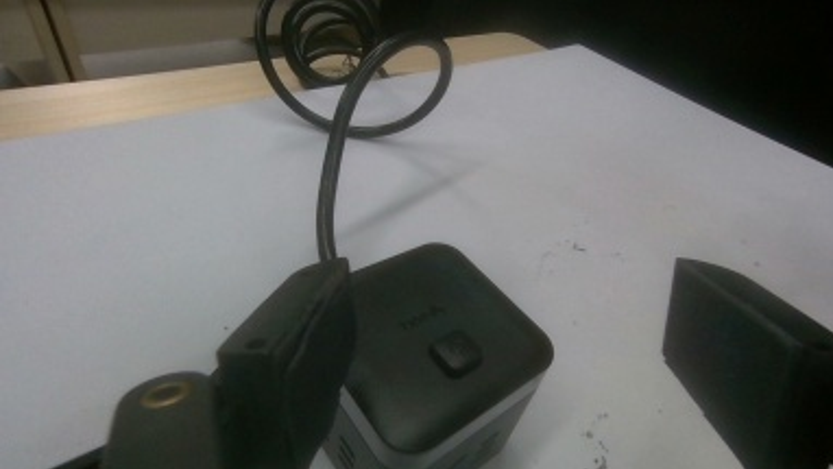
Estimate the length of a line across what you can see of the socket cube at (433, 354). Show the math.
Real span ≈ 7.5 cm
Opposite edges: (330, 457), (497, 291)
Span in the image = √((497 - 330)² + (457 - 291)²) = 235 px
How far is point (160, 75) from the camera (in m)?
0.355
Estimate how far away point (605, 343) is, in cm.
22.4
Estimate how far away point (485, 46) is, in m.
0.538
